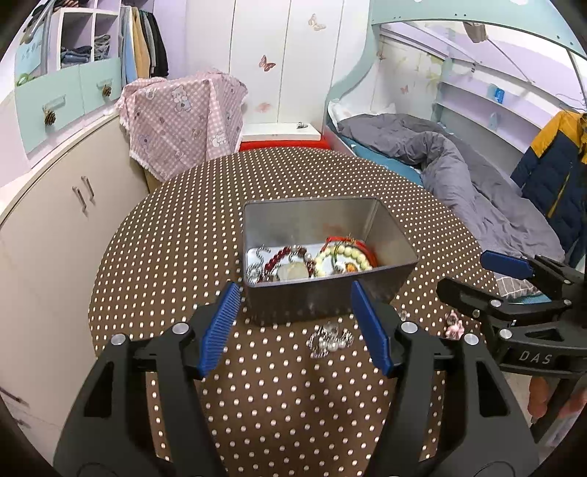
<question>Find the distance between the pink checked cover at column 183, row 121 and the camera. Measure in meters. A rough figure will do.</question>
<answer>0.87m</answer>
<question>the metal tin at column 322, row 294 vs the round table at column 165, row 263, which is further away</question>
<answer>the round table</answer>
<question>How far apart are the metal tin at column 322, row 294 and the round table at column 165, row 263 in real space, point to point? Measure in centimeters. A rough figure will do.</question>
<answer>18cm</answer>
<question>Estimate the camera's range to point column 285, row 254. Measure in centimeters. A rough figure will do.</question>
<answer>25cm</answer>
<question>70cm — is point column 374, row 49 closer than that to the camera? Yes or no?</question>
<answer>no</answer>
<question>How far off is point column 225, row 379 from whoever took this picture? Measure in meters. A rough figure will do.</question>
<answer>0.14m</answer>
